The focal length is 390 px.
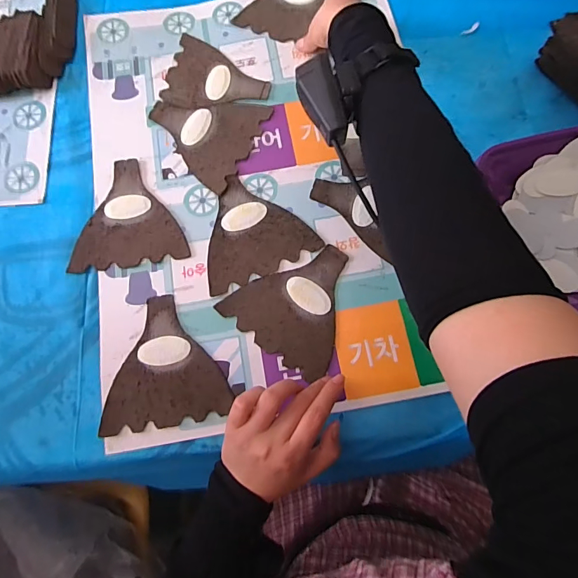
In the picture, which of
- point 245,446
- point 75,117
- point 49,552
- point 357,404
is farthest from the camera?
point 49,552

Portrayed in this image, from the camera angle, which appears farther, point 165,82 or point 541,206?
point 165,82

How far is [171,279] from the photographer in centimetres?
40.8

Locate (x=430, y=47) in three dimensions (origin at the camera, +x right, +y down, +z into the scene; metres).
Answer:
(0.170, -0.290, 0.471)

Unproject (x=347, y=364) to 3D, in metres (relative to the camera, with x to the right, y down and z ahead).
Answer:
(0.056, 0.073, 0.378)

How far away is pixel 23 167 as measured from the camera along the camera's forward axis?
451 mm

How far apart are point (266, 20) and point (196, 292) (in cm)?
35.8

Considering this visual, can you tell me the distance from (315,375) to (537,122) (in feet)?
1.236

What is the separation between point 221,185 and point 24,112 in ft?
0.859

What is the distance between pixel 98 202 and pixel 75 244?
0.053 m

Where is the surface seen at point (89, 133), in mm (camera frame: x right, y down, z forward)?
(-235, -184, 461)

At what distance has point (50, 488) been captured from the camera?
0.618 meters

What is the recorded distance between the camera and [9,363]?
389mm

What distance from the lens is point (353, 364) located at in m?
0.378

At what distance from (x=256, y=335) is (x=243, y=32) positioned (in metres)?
0.384

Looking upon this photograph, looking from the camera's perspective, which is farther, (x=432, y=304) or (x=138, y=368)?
(x=138, y=368)

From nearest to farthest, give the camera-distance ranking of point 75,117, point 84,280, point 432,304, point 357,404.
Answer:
point 432,304 < point 357,404 < point 84,280 < point 75,117

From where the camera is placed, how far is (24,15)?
0.478 m

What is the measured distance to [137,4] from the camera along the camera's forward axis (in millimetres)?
520

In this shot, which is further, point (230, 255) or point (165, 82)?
point (165, 82)

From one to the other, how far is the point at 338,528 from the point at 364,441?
0.195m

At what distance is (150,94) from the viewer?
0.472 metres

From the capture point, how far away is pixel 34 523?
0.566 m
